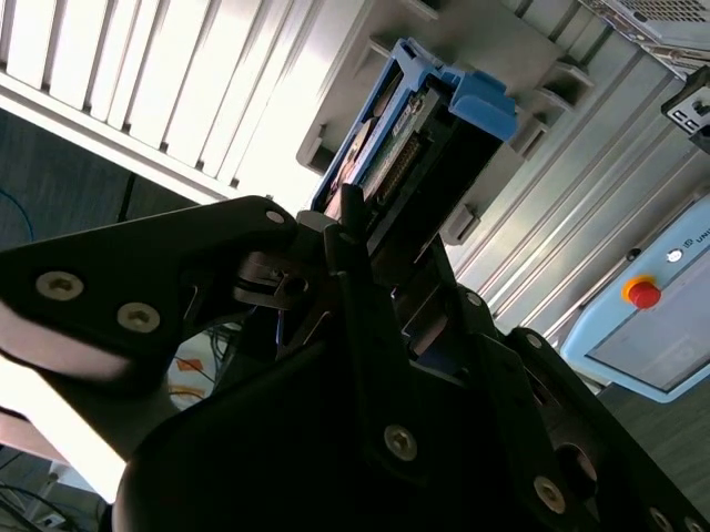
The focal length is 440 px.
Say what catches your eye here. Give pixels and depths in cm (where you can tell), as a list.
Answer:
- disk (427, 133)
- red button (638, 293): 47.4 cm

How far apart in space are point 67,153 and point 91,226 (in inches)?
9.64

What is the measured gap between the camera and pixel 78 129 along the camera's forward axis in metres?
0.445

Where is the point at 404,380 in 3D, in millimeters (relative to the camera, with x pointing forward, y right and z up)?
(80, 9, -21)

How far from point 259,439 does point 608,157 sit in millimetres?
496

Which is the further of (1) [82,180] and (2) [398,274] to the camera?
(1) [82,180]

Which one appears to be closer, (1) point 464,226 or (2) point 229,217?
(2) point 229,217

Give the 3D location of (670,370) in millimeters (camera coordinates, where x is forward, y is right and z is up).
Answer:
(576, 420, -143)

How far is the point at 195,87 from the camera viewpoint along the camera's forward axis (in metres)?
0.424

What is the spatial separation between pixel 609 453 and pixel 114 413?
3.80 inches

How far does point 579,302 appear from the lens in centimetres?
54.5

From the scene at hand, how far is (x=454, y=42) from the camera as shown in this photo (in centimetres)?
39.3

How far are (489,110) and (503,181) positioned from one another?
36.8cm

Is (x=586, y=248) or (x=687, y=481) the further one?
(x=687, y=481)

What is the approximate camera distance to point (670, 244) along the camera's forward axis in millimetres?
457

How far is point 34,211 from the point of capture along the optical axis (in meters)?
1.401

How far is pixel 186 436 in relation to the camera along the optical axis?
61 millimetres

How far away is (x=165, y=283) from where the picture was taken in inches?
3.14
